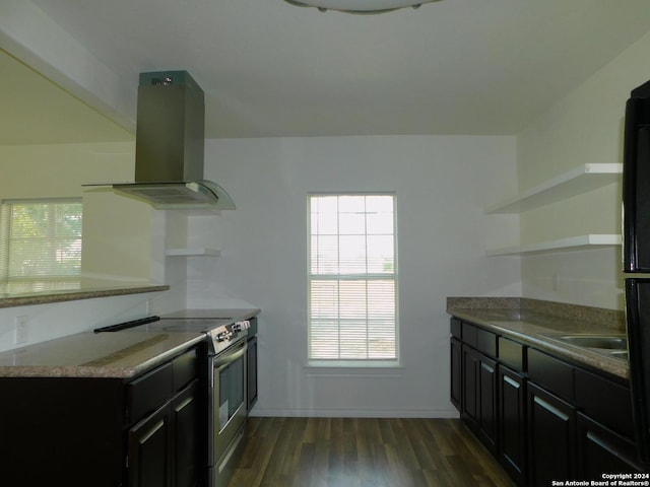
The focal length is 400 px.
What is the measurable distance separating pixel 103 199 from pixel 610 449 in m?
3.88

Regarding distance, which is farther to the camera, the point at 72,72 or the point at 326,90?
the point at 326,90

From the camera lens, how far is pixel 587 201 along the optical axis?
106 inches

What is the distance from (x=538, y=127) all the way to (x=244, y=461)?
345 cm

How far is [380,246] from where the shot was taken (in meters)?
3.80

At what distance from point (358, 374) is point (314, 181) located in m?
1.83

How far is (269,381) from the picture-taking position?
3654mm

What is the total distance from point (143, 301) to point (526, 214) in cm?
329

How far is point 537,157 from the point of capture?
132 inches

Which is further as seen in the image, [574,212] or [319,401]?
[319,401]

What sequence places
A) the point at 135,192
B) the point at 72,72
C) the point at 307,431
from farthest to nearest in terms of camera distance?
1. the point at 307,431
2. the point at 135,192
3. the point at 72,72

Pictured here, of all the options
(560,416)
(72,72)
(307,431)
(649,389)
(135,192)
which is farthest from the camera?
(307,431)

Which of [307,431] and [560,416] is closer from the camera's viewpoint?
[560,416]

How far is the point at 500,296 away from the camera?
3.65 m

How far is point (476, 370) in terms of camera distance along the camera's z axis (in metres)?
2.91

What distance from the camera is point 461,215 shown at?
3721mm

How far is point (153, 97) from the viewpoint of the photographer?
2570 millimetres

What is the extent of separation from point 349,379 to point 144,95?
2798 mm

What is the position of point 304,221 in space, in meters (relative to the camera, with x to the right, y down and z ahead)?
(-0.19, -0.20, 3.75)

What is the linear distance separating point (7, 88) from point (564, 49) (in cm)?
358

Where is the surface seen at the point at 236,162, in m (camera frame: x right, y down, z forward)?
(-0.84, -0.77, 3.81)

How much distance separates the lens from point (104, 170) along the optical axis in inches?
149

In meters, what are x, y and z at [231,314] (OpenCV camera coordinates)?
(-0.77, 0.58, 3.29)
